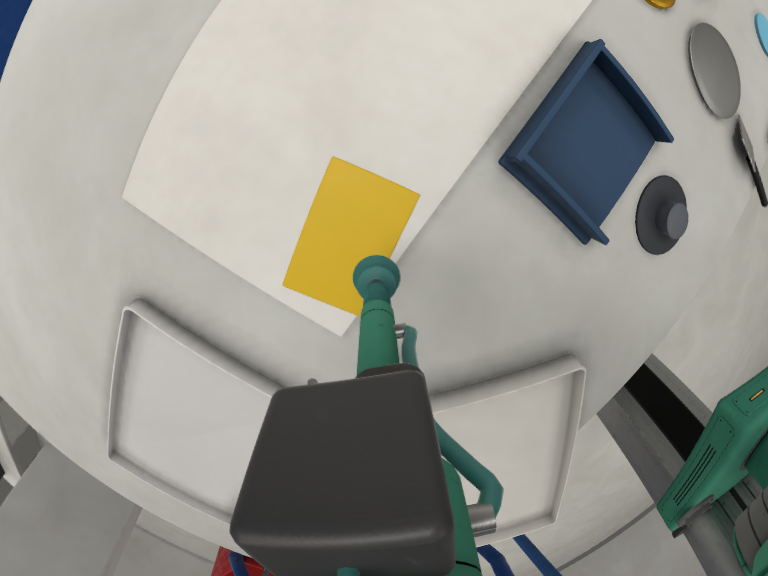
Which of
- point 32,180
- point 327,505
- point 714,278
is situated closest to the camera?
point 327,505

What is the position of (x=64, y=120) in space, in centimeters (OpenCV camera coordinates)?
(-39.2, -20.5, 24.1)

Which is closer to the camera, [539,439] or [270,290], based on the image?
[270,290]

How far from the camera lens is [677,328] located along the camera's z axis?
1341mm

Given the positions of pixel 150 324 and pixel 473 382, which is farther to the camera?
pixel 473 382

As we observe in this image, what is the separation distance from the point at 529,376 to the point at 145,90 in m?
0.54

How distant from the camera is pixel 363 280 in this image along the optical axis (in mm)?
216

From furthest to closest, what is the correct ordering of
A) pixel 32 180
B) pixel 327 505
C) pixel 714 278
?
pixel 714 278 > pixel 32 180 > pixel 327 505

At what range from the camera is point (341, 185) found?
296 mm

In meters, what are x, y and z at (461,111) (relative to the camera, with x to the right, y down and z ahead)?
(0.071, -0.161, 0.272)

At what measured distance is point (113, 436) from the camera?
1.398 ft

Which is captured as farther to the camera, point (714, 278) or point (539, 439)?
point (714, 278)

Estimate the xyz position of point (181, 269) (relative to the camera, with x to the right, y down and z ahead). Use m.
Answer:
(-0.224, -0.020, 0.325)

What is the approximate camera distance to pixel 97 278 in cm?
32.4

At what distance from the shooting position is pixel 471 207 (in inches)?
12.28

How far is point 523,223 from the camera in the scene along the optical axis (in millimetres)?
319

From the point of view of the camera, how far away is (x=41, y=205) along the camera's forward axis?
0.28m

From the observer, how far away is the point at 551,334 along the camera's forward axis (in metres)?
0.37

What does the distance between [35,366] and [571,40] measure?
0.96 metres

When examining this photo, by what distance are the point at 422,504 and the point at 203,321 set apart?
0.38m

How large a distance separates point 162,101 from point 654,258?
600mm

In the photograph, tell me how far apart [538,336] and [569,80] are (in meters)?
0.28

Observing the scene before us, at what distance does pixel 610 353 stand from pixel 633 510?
3.68 meters
